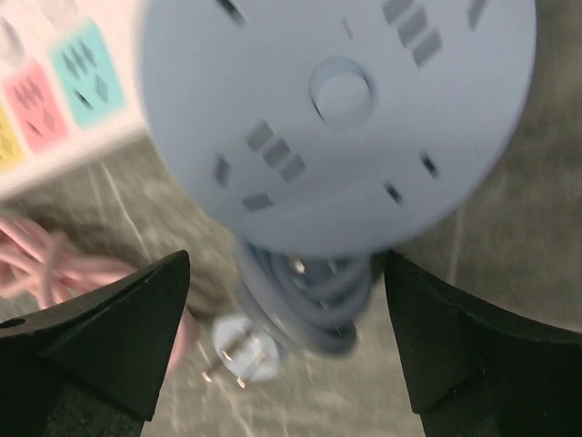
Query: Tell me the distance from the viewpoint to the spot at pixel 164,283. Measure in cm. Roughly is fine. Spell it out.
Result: Twelve centimetres.
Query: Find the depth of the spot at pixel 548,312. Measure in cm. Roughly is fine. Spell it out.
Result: Thirteen centimetres.
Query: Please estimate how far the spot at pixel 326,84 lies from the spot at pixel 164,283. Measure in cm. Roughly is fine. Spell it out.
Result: Eight centimetres.
